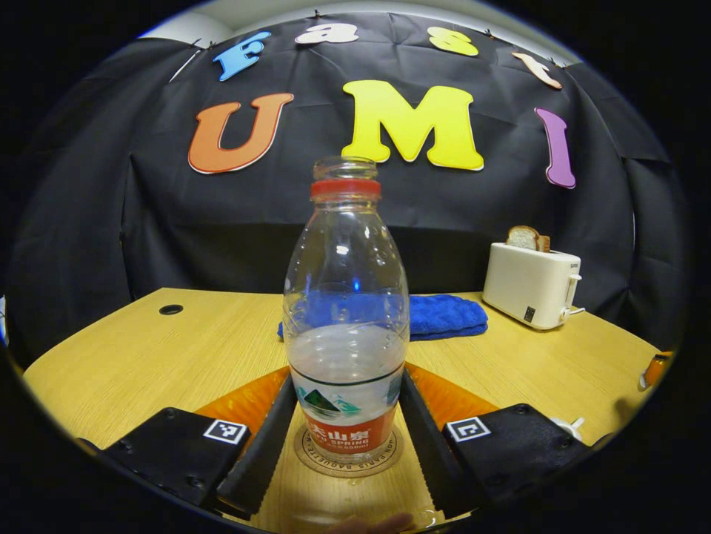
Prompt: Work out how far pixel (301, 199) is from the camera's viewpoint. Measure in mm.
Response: about 461 millimeters

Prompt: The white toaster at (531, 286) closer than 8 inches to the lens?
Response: nope

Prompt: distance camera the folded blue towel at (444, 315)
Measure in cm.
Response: about 33.8 centimeters

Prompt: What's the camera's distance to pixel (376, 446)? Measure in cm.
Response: about 10.6 centimeters

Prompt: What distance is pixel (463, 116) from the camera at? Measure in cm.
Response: about 43.7 centimeters

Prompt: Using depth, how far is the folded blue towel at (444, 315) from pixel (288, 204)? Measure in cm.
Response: about 38.0 centimeters

